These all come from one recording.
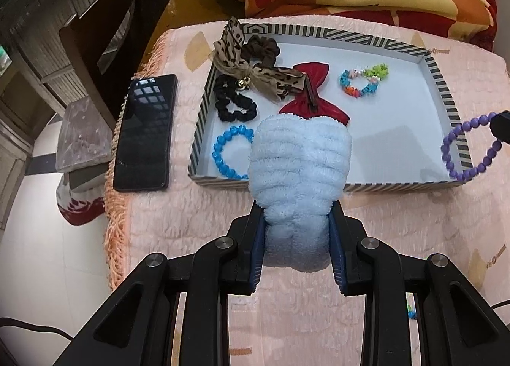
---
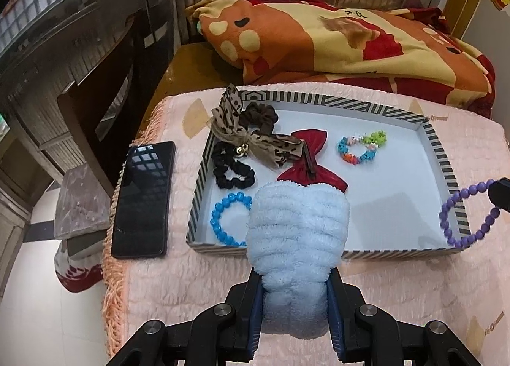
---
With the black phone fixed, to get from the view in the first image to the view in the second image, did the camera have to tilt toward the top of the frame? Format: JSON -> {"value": "yes"}
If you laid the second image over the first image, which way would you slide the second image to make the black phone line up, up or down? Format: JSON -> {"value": "up"}
